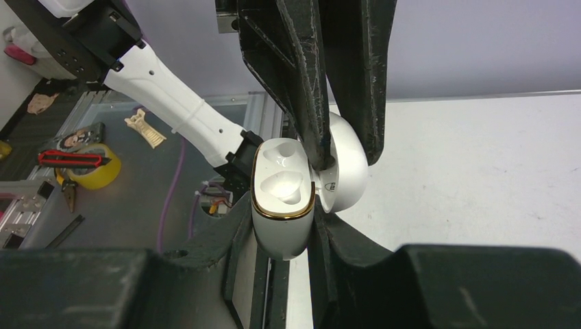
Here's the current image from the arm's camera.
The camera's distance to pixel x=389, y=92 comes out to 0.725 metres.
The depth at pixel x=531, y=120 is 0.608 metres.
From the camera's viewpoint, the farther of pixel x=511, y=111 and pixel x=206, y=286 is pixel x=511, y=111.
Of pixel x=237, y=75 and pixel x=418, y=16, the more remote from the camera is pixel x=237, y=75.
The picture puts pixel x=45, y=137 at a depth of 1.979 metres.
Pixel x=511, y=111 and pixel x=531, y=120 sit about 0.040 metres from each other.
